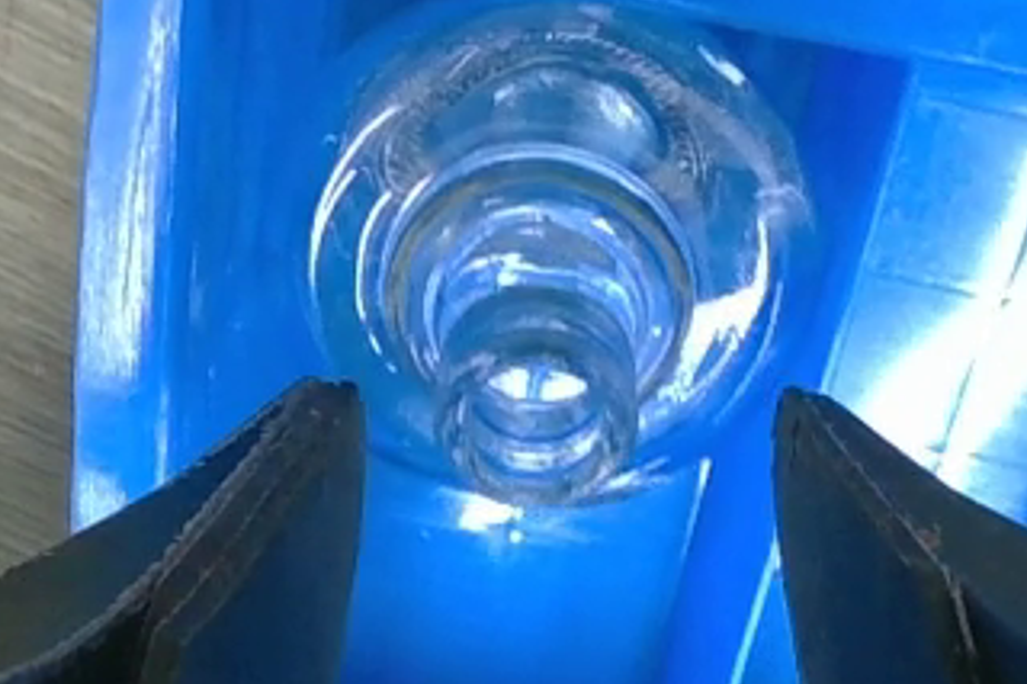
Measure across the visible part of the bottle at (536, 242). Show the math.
Real span ≈ 6.3 cm
Edge pixels: (332, 166), (774, 331)
Apparent span = √((774 − 332)² + (331 − 166)²) = 472 px
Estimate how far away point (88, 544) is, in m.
0.093
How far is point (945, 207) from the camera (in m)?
0.224
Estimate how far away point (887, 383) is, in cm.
23.8
